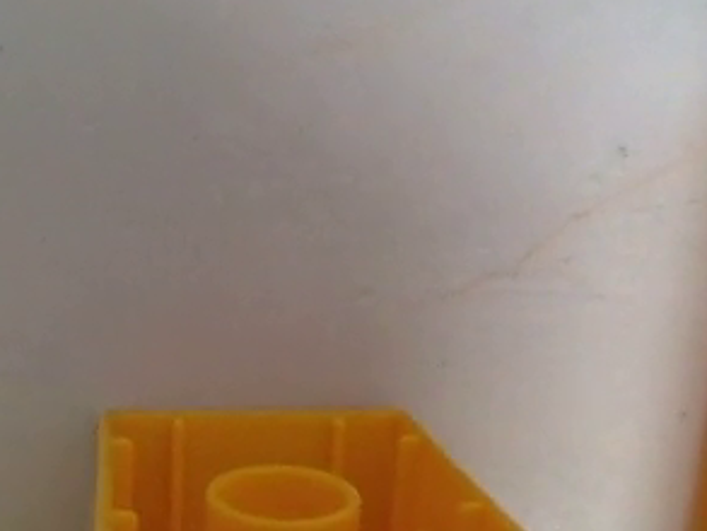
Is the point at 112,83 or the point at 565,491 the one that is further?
the point at 565,491

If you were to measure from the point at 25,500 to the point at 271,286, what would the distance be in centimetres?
3.2

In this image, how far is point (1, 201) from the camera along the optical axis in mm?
85

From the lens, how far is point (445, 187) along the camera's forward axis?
0.323 feet

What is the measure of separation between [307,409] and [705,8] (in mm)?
60

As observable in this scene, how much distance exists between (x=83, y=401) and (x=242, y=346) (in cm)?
1.7

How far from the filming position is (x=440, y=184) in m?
0.098

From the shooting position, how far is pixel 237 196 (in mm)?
92

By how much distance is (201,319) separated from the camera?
93 millimetres

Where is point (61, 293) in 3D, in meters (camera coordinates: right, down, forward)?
(-0.028, 0.003, 0.088)

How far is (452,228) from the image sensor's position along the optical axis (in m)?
0.100

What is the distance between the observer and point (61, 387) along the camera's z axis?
0.090m

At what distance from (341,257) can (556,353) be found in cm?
2.7

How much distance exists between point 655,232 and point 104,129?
2.36 inches

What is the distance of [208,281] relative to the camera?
0.093m

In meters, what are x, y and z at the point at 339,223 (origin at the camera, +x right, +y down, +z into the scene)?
(-0.002, -0.004, 0.096)

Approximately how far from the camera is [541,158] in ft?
0.332

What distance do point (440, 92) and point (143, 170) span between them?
3.1cm

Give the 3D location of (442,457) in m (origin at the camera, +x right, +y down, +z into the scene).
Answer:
(0.008, 0.017, 0.085)
